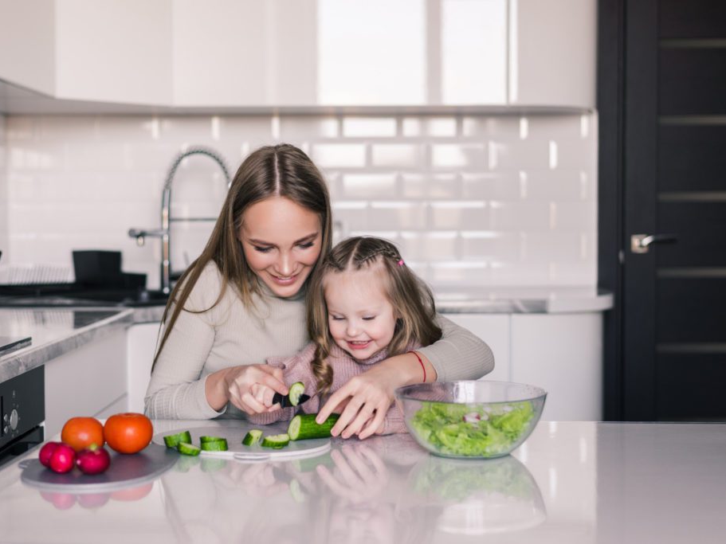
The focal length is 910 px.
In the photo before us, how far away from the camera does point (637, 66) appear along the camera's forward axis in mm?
3439

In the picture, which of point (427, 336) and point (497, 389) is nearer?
point (497, 389)

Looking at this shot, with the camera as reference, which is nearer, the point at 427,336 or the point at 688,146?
the point at 427,336

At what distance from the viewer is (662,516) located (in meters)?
1.04

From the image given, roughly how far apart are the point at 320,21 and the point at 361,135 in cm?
53

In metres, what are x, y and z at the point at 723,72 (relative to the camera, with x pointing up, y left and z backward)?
(0.75, -1.36, -3.44)

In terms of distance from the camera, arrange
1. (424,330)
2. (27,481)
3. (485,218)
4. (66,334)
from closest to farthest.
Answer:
1. (27,481)
2. (424,330)
3. (66,334)
4. (485,218)

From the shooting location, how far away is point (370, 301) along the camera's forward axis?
1.82m

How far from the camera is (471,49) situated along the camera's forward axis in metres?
3.23

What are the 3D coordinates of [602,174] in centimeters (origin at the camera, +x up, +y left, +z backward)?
(37, -92, -351)

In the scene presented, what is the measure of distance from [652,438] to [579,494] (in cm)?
36

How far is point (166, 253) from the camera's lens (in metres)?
3.28

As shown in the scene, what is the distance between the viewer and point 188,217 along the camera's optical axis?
354cm

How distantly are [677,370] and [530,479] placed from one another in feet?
7.96

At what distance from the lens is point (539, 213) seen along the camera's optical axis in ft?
11.7

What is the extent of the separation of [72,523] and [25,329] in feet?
4.57

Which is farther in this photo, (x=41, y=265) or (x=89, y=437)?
(x=41, y=265)

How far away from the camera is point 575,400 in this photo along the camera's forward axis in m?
3.13

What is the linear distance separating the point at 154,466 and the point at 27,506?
20 cm

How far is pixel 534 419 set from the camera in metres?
1.30

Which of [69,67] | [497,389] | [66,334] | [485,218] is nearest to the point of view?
[497,389]

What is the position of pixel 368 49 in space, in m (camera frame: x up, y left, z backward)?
(0.79, -0.02, -3.23)

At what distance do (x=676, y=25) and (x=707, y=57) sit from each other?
6.5 inches
